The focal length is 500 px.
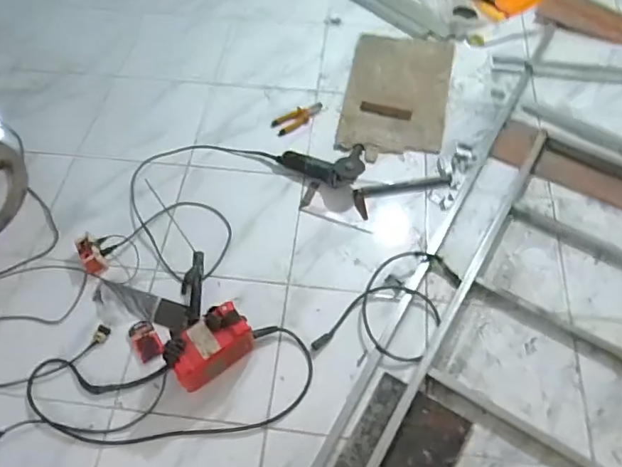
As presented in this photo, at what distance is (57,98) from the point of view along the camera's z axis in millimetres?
2077

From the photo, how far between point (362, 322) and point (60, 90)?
164.3 centimetres

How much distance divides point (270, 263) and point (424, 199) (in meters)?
0.578

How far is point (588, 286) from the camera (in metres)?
1.578

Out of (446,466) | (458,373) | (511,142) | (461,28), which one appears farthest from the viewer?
(461,28)

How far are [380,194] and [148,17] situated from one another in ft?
5.006

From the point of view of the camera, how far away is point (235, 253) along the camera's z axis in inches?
62.92

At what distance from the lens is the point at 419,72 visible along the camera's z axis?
6.733 ft

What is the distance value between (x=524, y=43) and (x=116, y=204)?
1.799 m

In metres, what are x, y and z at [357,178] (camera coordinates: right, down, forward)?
(0.159, -0.190, 1.728)

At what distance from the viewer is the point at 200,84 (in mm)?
2114

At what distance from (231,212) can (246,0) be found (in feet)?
4.283

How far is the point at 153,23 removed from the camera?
2.378m

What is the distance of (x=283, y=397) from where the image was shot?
1.358 metres

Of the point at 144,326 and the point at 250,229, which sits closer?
the point at 144,326

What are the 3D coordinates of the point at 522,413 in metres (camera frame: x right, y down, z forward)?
(0.575, 0.489, 1.378)

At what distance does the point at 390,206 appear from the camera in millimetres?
1702

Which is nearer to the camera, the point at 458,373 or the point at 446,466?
the point at 446,466

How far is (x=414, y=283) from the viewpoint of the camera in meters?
1.561

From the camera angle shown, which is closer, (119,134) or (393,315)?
(393,315)

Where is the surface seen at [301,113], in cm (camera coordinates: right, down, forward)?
(-3.6, -46.2, 192.9)

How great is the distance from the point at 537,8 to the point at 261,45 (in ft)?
4.184

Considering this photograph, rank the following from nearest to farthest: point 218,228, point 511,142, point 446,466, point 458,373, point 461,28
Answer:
point 446,466, point 458,373, point 218,228, point 511,142, point 461,28
